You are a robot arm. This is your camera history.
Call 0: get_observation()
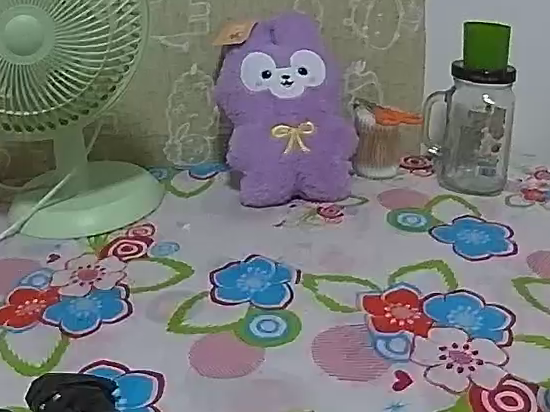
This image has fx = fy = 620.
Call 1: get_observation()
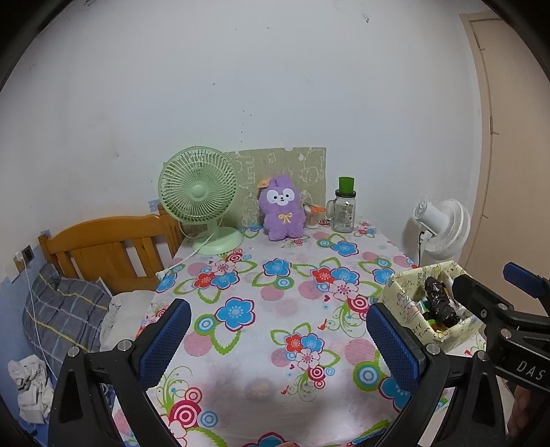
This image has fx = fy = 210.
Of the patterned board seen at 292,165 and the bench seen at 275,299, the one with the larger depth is the patterned board.
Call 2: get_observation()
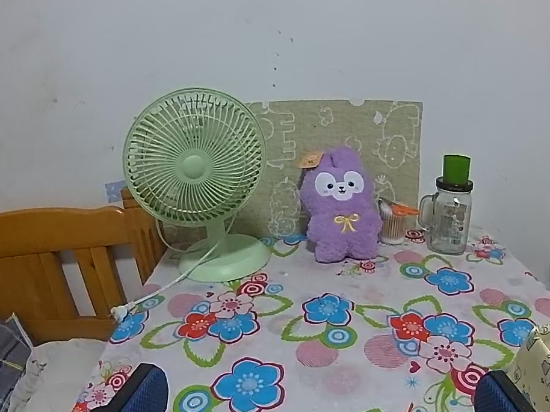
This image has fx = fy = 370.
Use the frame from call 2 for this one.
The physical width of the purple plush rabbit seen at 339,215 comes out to 13 cm.
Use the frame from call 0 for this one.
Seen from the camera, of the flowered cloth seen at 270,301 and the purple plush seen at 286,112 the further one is the purple plush.
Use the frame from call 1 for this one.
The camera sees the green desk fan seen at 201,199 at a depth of 51 cm.
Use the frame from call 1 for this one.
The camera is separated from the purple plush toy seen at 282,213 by 68 cm.
